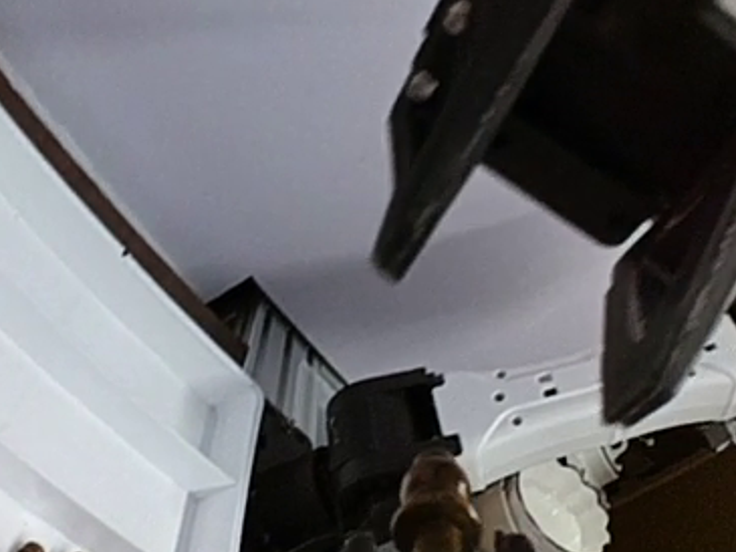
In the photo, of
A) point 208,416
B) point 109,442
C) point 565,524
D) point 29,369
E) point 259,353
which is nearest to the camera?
point 29,369

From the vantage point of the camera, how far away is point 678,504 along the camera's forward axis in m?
2.72

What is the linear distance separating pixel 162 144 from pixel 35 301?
0.21 metres

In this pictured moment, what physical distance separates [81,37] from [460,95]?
1.532ft

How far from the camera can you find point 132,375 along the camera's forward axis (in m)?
0.41

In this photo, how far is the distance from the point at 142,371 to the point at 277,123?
0.22 meters

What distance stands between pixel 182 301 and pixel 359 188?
169 mm

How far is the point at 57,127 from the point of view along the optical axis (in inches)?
20.24

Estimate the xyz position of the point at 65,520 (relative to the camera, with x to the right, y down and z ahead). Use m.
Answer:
(-0.145, 0.118, 0.290)

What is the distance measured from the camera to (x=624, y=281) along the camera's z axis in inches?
6.11

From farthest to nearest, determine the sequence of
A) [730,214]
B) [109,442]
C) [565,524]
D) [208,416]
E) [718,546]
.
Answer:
[718,546] > [565,524] > [208,416] > [109,442] > [730,214]

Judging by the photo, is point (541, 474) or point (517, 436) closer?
point (517, 436)

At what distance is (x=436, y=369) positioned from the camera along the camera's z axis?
0.65 meters

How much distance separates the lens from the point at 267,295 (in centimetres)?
60.5

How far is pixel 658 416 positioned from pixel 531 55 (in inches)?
12.37

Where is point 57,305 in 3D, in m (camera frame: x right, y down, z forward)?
(-0.186, 0.020, 0.380)

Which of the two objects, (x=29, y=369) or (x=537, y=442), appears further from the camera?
(x=537, y=442)

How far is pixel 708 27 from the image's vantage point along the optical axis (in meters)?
0.13

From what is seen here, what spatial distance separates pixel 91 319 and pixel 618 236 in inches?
13.14

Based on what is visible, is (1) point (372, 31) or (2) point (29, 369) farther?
(1) point (372, 31)

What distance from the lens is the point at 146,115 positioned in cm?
51.4

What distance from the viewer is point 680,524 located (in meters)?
2.64

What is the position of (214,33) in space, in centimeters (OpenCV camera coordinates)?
(-11.8, -18.0, 48.1)
